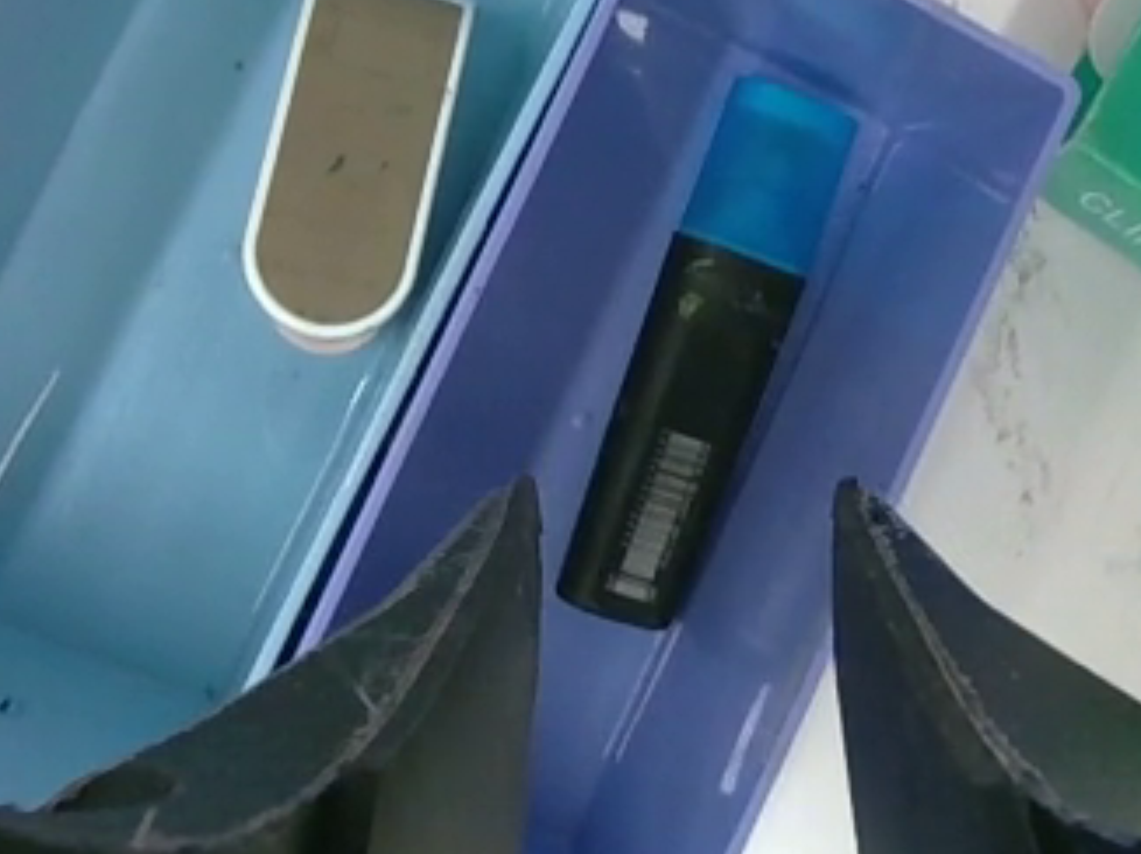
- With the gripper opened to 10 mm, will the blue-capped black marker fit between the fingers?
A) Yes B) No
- B
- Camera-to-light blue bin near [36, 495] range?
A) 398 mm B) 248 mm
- B
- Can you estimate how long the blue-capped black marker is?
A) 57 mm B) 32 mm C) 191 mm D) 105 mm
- D
